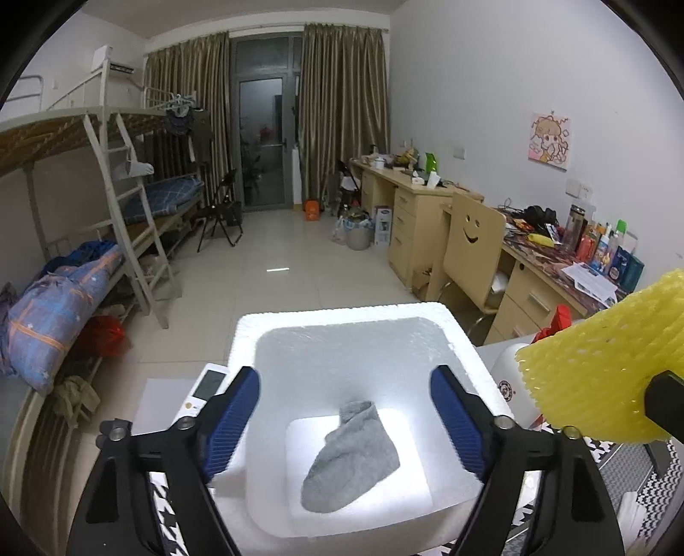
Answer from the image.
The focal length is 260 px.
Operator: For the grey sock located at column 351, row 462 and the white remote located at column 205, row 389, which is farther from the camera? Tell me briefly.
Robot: I'd go with the white remote.
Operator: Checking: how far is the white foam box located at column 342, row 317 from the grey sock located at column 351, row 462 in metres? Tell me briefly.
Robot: The distance is about 0.14 m.
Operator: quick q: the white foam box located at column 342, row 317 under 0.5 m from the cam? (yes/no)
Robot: Yes.
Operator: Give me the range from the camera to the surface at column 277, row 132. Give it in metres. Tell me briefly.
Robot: 2.93 m or so.
